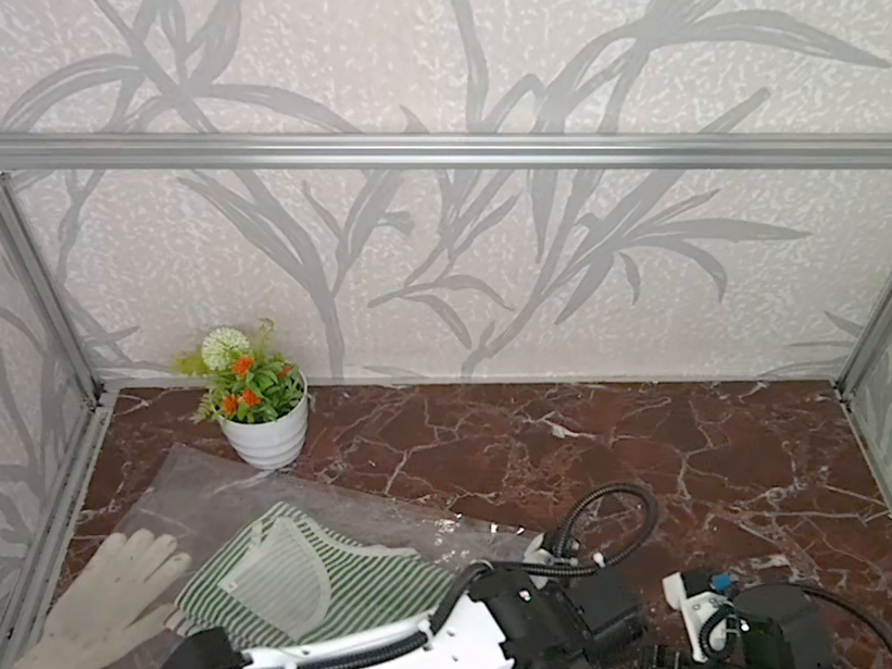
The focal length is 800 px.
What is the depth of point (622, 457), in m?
1.150
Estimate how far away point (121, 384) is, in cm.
125.1
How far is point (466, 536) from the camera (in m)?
0.971
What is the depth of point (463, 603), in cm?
56.2
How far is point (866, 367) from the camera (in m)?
1.219
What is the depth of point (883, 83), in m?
0.925
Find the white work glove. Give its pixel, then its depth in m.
(128, 571), 1.016 m
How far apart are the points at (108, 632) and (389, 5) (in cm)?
78.2
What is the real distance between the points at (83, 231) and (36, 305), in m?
0.129
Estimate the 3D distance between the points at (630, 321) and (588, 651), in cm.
68.3
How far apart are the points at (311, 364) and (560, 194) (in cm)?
45.8
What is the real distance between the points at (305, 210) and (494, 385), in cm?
39.2
